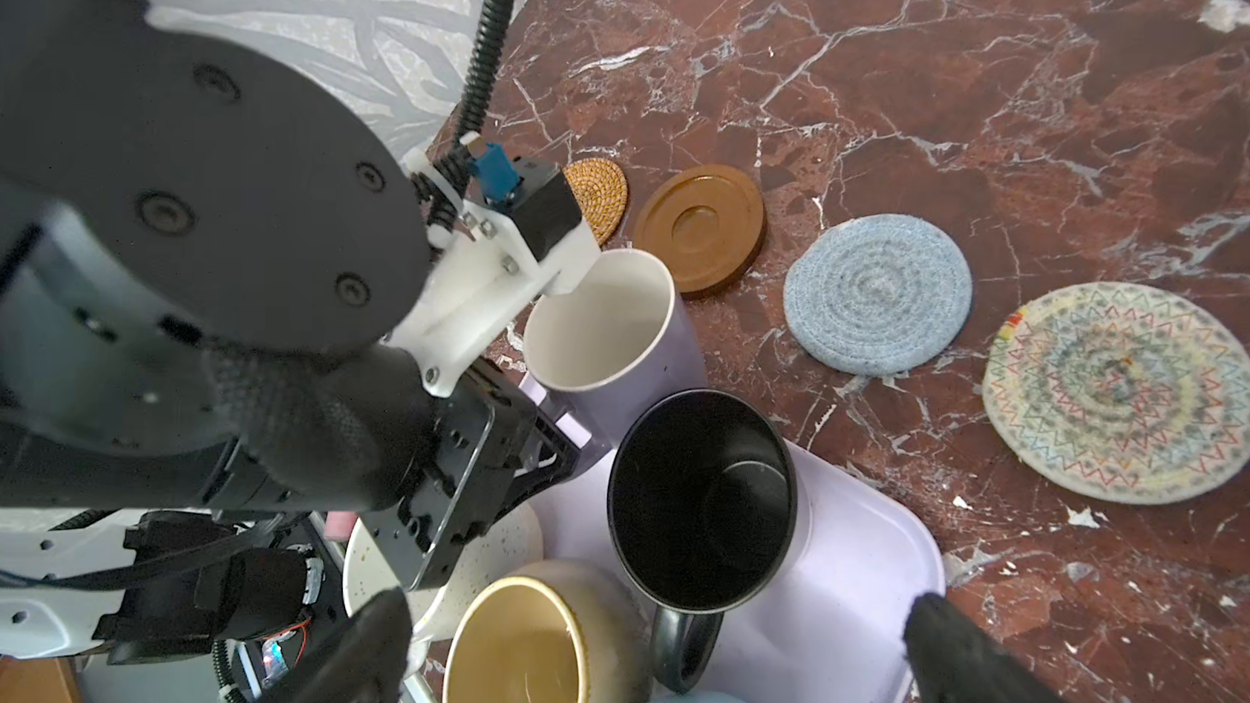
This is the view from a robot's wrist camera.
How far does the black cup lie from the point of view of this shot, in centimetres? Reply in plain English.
The z-distance from the camera to the black cup is 30.9 cm.
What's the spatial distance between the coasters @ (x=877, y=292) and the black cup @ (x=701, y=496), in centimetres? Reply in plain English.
The distance of the coasters from the black cup is about 16.3 cm.
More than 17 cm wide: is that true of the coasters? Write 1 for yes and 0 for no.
0
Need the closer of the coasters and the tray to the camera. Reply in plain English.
Between the tray and the coasters, the nearer to the camera turns out to be the tray.
